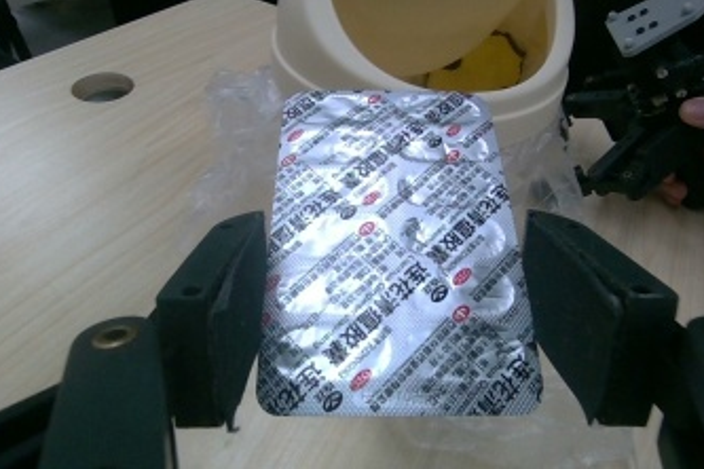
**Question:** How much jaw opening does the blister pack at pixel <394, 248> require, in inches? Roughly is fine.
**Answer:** 2 in.

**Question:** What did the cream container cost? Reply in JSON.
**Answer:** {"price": null, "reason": "can't tell from the photo"}

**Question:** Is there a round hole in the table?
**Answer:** Yes, at the upper left.

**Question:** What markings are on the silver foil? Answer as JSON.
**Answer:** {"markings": ["diagonal black Chinese text", "small red ovals"]}

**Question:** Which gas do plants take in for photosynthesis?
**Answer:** Carbon dioxide

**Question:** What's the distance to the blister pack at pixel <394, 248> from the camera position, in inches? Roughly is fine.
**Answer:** 4 in.

